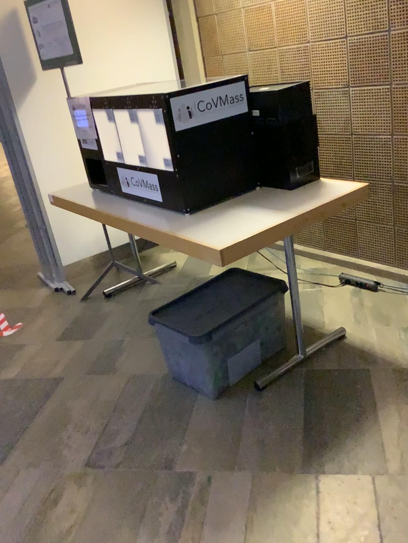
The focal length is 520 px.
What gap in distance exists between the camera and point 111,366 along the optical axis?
2612 millimetres

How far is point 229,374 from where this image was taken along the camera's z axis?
230cm

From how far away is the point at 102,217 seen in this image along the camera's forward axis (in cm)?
252

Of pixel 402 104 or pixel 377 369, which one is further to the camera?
pixel 402 104

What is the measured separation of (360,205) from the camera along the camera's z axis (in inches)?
114

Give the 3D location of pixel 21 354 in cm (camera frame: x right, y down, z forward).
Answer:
(-100, 46, 289)

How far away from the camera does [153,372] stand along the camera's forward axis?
8.26ft

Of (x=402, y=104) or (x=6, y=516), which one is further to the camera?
(x=402, y=104)

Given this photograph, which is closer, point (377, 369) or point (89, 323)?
point (377, 369)

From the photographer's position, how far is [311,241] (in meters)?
3.43

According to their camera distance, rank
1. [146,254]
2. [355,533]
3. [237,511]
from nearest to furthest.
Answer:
[355,533], [237,511], [146,254]

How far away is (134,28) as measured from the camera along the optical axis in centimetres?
353

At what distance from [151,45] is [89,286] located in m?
1.74

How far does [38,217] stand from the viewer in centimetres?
351

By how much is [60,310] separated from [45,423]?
44.4 inches

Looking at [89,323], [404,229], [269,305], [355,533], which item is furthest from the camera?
[89,323]

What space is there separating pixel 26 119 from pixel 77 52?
0.56m

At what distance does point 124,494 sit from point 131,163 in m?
1.41

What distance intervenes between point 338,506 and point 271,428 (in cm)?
42

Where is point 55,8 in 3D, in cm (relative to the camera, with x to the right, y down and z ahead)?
(-81, -143, 279)

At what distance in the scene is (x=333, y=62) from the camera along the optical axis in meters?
2.75

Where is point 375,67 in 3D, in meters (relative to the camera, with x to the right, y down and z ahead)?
(0.86, -1.03, 2.58)

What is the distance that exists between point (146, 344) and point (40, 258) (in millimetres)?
1241
